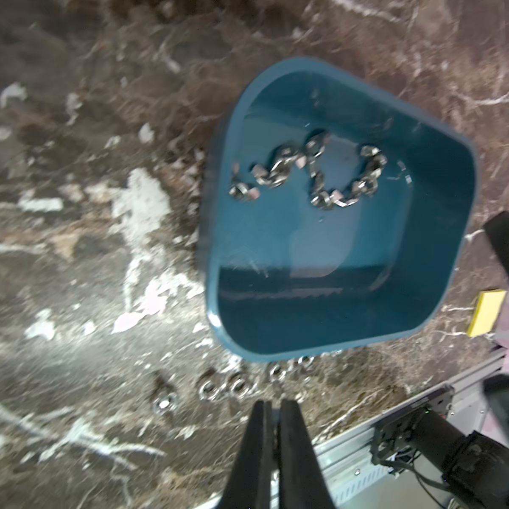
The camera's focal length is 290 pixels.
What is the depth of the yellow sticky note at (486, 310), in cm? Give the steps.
True size ≈ 8.0 cm
Edge pixels: (478, 335), (494, 289)
Size in the image = √((494 - 478)² + (335 - 289)²) = 49 px
Depth = focal length × true size / size in the image = 290 × 8.0 / 49 = 47.3 cm
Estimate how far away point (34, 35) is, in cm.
13.8
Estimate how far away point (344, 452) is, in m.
0.387
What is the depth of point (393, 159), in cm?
27.4
